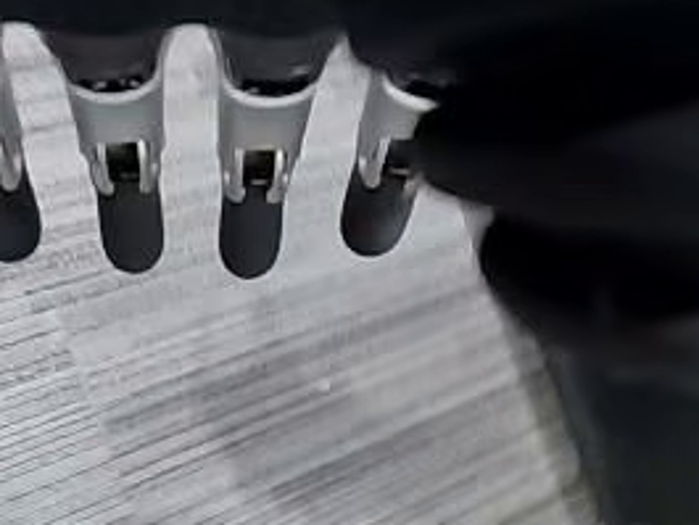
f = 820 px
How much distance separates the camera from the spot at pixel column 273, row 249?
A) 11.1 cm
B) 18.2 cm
B
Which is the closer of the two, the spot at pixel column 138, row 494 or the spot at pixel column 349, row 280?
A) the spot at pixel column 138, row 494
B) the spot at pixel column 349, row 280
A
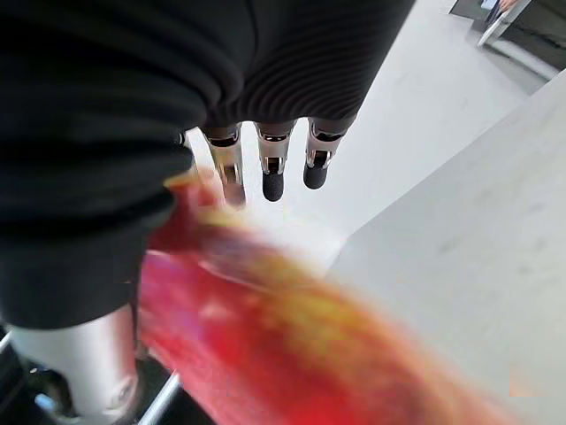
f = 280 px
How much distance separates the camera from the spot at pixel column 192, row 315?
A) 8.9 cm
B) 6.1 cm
A
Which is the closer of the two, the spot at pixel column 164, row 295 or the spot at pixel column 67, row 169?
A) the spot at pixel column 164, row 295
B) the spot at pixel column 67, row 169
B
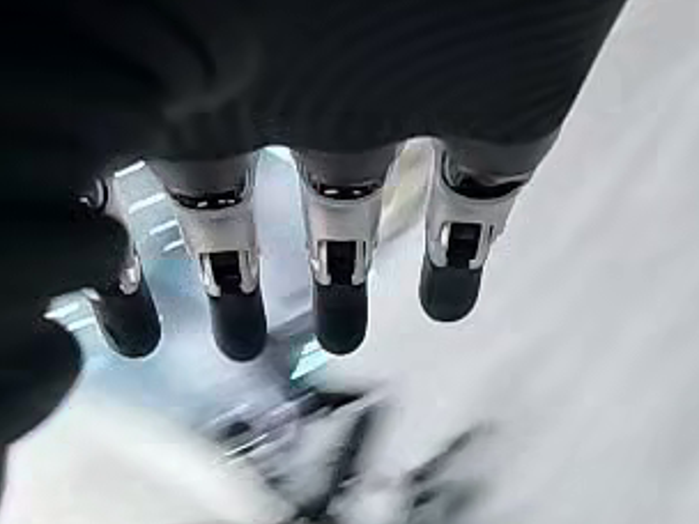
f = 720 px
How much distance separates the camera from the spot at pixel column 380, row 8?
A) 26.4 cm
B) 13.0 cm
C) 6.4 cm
C
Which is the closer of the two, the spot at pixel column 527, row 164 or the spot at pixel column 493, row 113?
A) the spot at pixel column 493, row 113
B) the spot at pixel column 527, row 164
A
